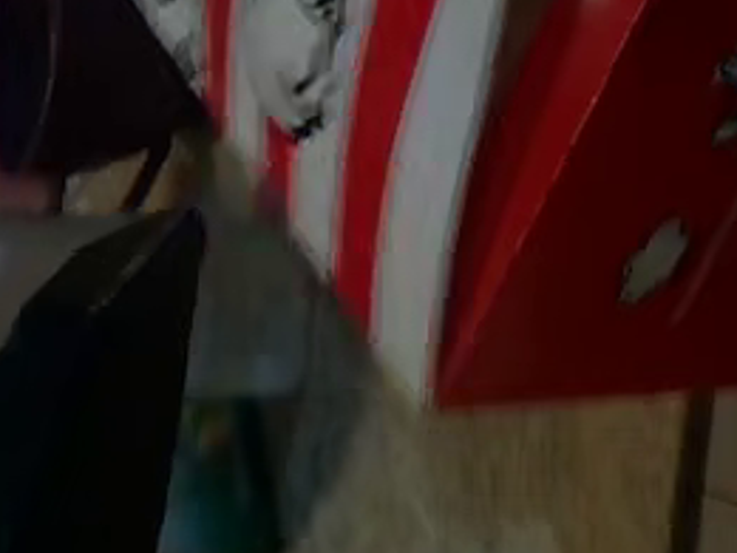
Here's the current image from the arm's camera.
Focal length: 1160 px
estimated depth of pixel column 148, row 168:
0.411 m
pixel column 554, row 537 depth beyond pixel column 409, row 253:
0.104 m
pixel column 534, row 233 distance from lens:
0.144 m
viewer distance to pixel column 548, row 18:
0.136 m
